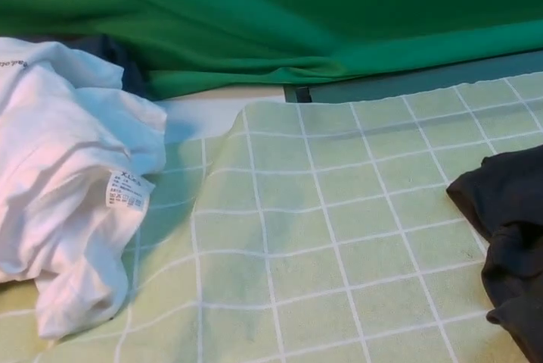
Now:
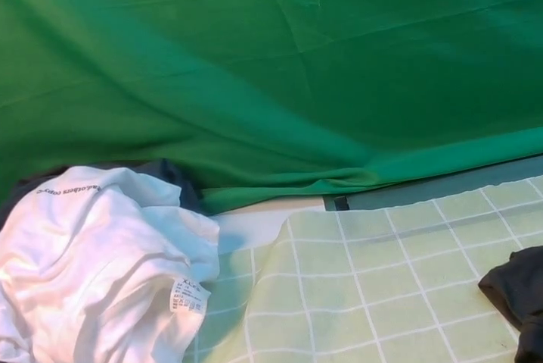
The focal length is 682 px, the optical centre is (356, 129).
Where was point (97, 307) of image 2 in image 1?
[21, 198]
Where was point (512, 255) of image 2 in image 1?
[484, 159]
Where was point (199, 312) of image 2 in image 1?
[139, 208]
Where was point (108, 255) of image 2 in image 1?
[35, 140]
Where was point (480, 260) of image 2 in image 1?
[450, 163]
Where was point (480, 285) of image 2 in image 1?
[448, 190]
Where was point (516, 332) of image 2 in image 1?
[484, 242]
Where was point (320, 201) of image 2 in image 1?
[280, 91]
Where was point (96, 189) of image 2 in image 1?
[22, 65]
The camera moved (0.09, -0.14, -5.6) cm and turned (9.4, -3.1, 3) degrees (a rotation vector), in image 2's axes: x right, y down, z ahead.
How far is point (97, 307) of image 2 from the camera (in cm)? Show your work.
Same point in image 1: (21, 198)
Lens distortion: small
With the camera's turn undone = (21, 198) rotated by (-9.4, 3.1, -3) degrees = (63, 328)
Parallax in x = 63 - 97 = -34 px
Pixels from centre = 63 - 356 = -293 px
Depth = (focal length × move right - pixels from centre × move ahead) / parallax = (682 × 0.09 - (-293) × (-5.6)) / (-34) = (61.38 - 1640.8) / (-34) = -1579.42 / (-34) = 46.5 cm
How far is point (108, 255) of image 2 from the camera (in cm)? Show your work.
Same point in image 1: (35, 140)
Lens distortion: small
With the camera's turn undone = (35, 140) rotated by (-9.4, 3.1, -3) degrees = (78, 267)
Parallax in x = 78 - 108 = -30 px
Pixels from centre = 78 - 356 = -278 px
Depth = (focal length × move right - pixels from centre × move ahead) / parallax = (682 × 0.09 - (-278) × (-5.6)) / (-30) = (61.38 - 1556.8) / (-30) = -1495.42 / (-30) = 49.8 cm
